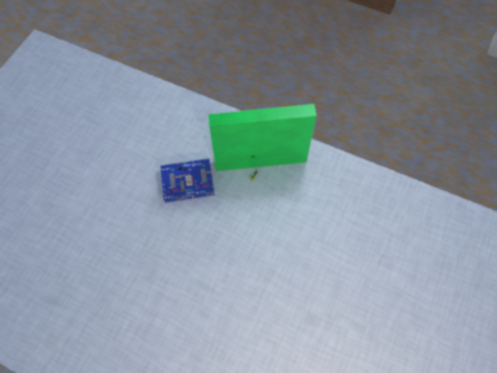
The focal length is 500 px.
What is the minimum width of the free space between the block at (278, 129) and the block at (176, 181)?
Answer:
10 millimetres.
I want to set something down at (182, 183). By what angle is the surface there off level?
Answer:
0°.
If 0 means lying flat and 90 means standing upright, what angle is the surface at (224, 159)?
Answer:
90°.
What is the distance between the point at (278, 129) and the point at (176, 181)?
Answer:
264 millimetres.
